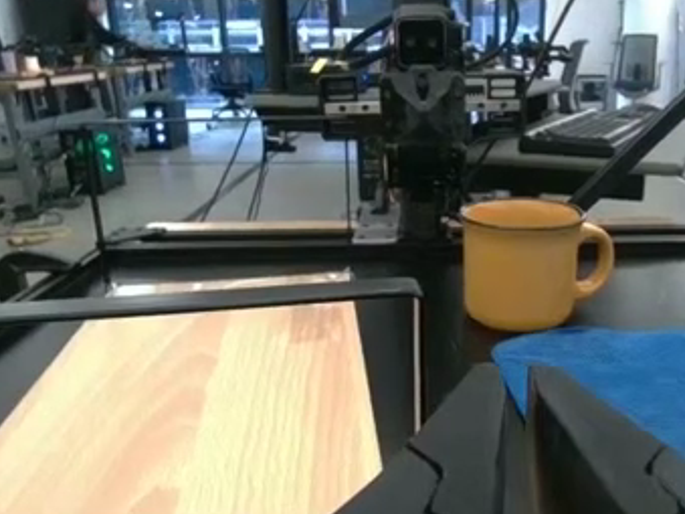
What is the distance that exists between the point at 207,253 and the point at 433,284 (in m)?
0.261

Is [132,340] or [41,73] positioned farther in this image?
[41,73]

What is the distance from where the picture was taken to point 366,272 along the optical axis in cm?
69.8

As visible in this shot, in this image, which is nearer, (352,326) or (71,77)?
(352,326)

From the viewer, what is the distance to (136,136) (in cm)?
490.7

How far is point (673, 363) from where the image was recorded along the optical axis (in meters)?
0.456

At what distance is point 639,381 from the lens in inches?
17.15

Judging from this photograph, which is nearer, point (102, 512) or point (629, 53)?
point (102, 512)

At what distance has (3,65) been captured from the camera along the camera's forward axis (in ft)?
13.189

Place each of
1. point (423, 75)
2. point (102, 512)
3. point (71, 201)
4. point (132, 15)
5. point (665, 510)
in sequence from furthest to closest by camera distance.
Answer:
point (132, 15), point (71, 201), point (423, 75), point (102, 512), point (665, 510)

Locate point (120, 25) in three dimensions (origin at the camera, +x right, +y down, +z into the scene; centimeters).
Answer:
(-149.9, -159.3, 489.7)

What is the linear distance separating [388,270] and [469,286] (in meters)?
0.143

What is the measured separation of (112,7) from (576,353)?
5030 millimetres

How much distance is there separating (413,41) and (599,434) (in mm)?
545

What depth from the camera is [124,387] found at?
47.8 centimetres

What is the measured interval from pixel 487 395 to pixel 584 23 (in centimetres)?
430.0

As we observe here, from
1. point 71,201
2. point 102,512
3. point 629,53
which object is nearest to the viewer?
point 102,512

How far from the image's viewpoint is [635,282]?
0.624 m

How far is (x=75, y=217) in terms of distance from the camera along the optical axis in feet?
12.803

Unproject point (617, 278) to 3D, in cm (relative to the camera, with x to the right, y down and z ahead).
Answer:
(28.3, 2.1, 63.9)

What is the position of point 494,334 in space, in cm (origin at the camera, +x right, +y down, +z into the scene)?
(12.8, 6.5, 53.6)

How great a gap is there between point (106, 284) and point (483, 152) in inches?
22.01

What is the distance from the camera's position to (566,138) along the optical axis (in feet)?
3.133
